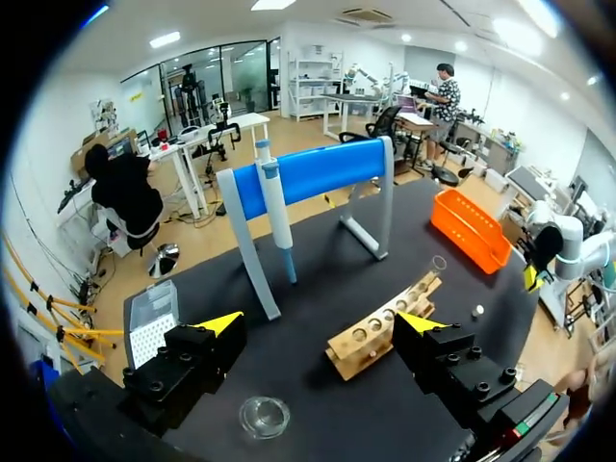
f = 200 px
Range to the spot at 293,325 in cm? Answer: Roughly 36.7 cm from the viewpoint.
what is distance of the spot at 158,179 to the camera
(in cm) Answer: The spot at 158,179 sits about 232.2 cm away.
Where along the depth axis is the spot at 205,297, counting from the camera in cm? Answer: That's 39.3 cm.
Estimate the depth separation of the spot at 177,119 relative to the spot at 341,383. (in cm) Answer: 331.6 cm more distance.
